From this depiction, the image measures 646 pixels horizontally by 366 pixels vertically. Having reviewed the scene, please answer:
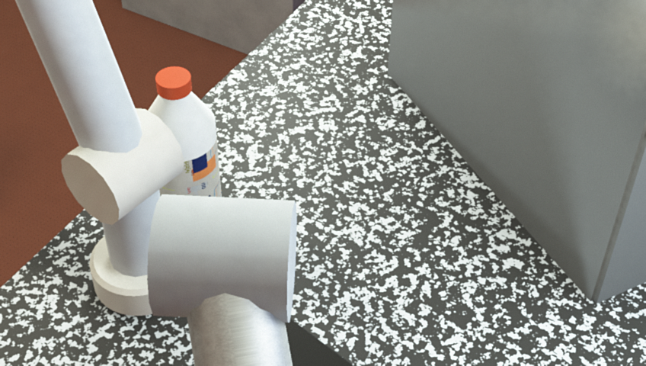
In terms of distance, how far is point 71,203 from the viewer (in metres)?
2.19

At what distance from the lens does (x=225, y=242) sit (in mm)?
439

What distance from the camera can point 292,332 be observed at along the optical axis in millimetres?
867

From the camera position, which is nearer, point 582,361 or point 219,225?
point 219,225

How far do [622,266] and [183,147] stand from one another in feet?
1.30

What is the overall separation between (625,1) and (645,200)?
17.8cm

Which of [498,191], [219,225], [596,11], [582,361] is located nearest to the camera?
[219,225]

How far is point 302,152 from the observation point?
104.5cm

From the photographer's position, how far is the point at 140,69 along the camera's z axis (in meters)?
2.53

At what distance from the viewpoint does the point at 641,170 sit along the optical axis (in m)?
0.79

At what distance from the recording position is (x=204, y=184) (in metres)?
0.92

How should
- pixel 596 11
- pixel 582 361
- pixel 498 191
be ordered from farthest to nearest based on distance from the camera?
pixel 498 191
pixel 582 361
pixel 596 11

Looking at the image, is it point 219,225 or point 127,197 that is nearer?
point 219,225

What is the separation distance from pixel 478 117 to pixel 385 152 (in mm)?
111

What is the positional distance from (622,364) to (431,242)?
0.675 feet

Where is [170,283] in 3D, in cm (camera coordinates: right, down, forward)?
(-6.7, 4.4, 44.0)

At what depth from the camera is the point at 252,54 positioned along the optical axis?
116.5 cm

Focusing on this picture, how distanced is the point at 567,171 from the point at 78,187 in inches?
16.32

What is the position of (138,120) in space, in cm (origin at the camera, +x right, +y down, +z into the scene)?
(-14.7, -4.9, 79.9)

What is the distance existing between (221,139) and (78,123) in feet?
0.97

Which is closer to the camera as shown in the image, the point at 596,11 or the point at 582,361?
the point at 596,11

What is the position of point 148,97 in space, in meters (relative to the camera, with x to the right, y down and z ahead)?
(-0.424, -0.207, 2.452)

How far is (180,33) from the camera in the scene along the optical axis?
8.671 ft
